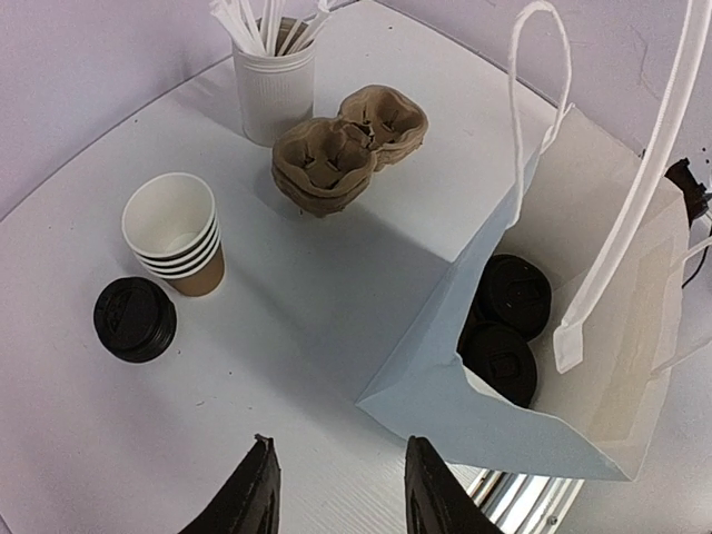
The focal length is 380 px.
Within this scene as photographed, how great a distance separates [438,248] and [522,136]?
11.74 inches

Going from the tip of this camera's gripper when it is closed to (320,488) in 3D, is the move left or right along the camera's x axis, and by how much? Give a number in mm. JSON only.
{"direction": "left", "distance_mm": 24}

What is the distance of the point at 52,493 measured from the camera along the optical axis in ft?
0.922

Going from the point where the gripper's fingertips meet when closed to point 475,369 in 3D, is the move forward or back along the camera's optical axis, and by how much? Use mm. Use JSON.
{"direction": "forward", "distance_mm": 178}

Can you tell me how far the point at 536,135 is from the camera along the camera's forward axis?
0.588 meters

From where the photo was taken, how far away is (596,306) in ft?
0.859

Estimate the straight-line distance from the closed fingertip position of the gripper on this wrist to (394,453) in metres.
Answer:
0.302

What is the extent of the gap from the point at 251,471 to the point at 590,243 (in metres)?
0.333

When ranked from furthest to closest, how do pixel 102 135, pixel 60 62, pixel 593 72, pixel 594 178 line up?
pixel 593 72 > pixel 102 135 > pixel 60 62 > pixel 594 178

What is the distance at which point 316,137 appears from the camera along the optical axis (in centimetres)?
44.3

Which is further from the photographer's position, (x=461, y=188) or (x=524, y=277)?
(x=461, y=188)

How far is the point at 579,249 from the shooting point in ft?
1.009

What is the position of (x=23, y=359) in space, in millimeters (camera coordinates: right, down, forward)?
(-399, 123, 341)

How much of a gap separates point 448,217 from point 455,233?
0.96 inches

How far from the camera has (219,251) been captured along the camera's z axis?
14.30 inches

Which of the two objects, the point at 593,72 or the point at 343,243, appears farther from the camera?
the point at 593,72

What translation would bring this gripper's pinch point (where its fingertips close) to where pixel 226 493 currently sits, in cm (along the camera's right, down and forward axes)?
(-2.4, -0.5, -2.9)

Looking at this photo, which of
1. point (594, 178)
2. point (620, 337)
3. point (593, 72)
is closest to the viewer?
point (620, 337)

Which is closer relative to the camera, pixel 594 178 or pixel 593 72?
pixel 594 178

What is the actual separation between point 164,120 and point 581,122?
555 millimetres

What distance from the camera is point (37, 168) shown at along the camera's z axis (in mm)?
443

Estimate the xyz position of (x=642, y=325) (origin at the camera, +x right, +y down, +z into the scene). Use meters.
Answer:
(0.190, 0.042, 0.189)

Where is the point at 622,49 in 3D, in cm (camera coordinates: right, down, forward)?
(51.3, -39.1, 49.4)

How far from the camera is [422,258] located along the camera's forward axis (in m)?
0.455

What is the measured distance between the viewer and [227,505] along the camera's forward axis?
0.198 feet

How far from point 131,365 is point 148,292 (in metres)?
0.088

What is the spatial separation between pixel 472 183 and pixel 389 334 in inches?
10.17
